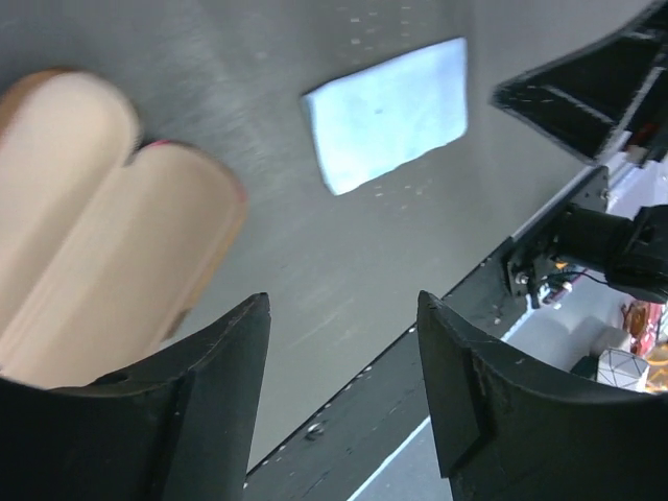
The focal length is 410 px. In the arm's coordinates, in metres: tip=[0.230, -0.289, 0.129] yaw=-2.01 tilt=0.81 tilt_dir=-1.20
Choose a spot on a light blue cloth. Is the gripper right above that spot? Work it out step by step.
Light blue cloth: at (379, 117)
Spot straight below the gripper: (226, 234)
Gap right in the image ≈ 0.112 m
Gap up in the image ≈ 0.065 m
Image right, in the arm's axes = (cos(yaw), sin(yaw)) = (cos(-2.01), sin(-2.01)) = (-0.425, -0.905)
Image up, in the arm's axes = (-sin(yaw), cos(yaw)) = (0.905, -0.425)
Move = gap right · image right + gap up · image up = 0.112 · (-0.425, -0.905) + 0.065 · (0.905, -0.425) = (0.011, -0.129) m
Target = tip + move = (0.230, -0.289) + (0.011, -0.129) = (0.241, -0.418) m
Length of the move = √(0.011² + (-0.129)²) = 0.129 m
Lined up (within 0.02 m)? 0.129 ≥ 0.02, so no
